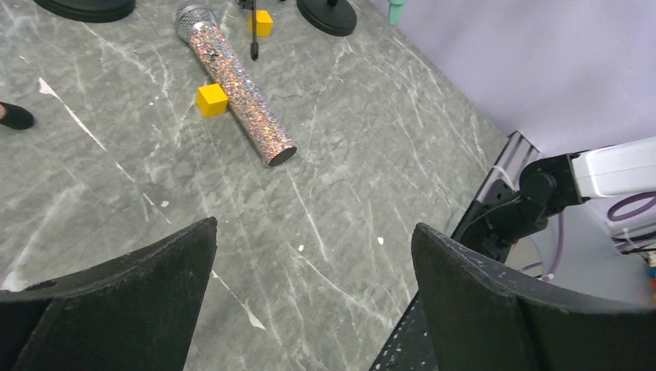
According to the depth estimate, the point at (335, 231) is 15.3 inches from the camera.
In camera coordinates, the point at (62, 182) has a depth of 11.4 inches.
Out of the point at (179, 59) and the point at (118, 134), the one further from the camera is the point at (179, 59).
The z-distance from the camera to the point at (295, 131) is 17.2 inches.
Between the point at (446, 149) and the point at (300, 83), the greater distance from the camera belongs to the point at (446, 149).
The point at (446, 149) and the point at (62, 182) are 20.3 inches apart.
